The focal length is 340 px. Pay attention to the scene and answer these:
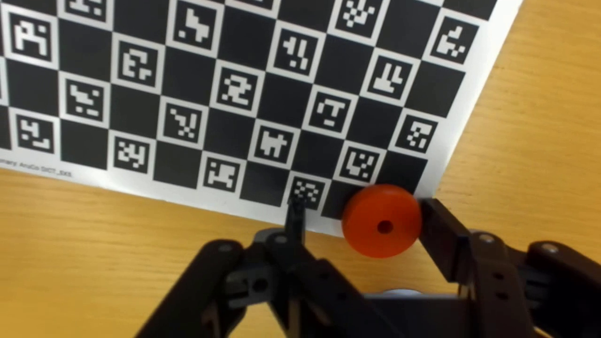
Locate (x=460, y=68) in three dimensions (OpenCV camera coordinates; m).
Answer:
(0.065, -0.042, 0.142)

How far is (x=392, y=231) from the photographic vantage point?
16.0 cm

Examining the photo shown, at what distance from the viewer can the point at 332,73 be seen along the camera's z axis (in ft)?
0.465

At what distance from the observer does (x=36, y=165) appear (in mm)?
154

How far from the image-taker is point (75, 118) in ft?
0.480

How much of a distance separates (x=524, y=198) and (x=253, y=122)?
0.144 m

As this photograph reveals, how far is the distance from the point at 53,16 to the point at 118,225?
9.6 cm

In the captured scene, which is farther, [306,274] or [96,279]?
[96,279]

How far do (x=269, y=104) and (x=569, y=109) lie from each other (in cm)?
14.1

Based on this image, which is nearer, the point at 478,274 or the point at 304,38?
the point at 478,274

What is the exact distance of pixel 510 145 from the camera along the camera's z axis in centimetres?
16.8

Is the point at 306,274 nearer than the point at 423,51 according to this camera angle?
Yes

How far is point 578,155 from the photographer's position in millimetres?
171

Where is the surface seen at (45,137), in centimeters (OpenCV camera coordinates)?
(-11.1, -1.5, 14.9)

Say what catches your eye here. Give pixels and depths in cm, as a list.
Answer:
- orange disc (373, 215): 15.7 cm

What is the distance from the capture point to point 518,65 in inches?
6.10

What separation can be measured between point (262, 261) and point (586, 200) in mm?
175

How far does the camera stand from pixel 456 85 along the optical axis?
5.70 inches
